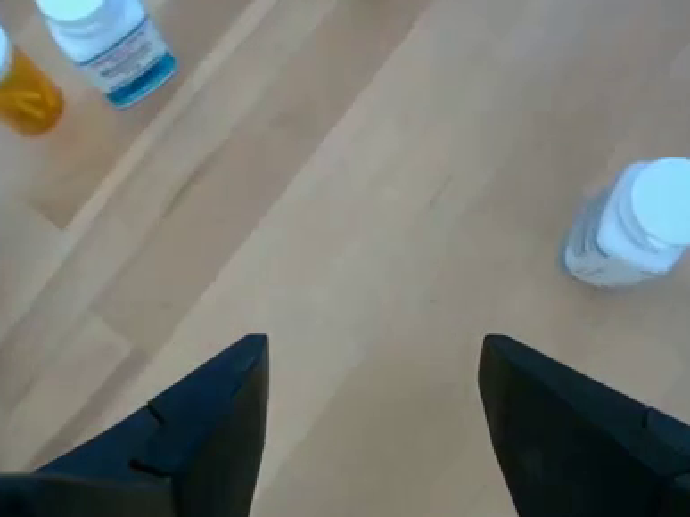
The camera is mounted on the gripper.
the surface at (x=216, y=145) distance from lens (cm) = 35.0
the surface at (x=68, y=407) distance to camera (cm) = 32.1
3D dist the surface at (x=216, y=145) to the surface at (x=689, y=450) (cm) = 32.0
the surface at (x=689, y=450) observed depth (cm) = 6.6
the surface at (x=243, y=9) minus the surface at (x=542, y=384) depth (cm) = 28.3
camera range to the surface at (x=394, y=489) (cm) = 30.7
